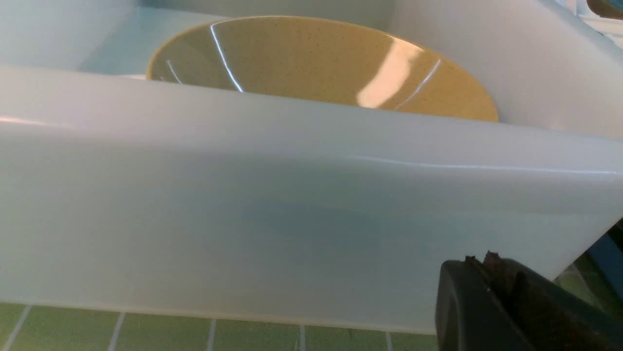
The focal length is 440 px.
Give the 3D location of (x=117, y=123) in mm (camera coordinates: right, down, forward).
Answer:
(-58, -17, 130)

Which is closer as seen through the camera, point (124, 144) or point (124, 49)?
point (124, 144)

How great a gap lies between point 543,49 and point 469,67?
8.3 centimetres

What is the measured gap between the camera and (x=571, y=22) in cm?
24.4

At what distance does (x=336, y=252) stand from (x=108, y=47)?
40.2 centimetres

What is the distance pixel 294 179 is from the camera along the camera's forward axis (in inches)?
5.57

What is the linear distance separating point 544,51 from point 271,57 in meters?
0.208

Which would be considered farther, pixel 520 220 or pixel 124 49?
pixel 124 49

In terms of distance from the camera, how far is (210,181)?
5.64 inches

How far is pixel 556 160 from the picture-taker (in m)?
0.148

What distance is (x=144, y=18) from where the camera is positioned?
0.534m

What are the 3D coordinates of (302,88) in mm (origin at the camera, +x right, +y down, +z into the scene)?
(-10, -80, 379)

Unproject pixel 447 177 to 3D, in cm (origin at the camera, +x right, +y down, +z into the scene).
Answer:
(4.3, -0.1, 14.2)

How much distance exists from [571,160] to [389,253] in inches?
2.88

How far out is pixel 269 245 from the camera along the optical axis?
174 millimetres

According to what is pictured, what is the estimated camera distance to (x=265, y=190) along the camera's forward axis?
0.146 meters

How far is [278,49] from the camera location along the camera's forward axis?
1.223 feet

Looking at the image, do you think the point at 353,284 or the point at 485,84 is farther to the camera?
the point at 485,84

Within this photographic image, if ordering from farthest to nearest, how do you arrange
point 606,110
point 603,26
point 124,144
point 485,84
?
point 603,26 > point 485,84 > point 606,110 > point 124,144

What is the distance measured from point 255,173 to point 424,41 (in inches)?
13.83

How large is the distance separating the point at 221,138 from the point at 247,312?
0.123 meters

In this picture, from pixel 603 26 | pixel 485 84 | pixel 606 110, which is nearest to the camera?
pixel 606 110

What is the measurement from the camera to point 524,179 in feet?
0.474
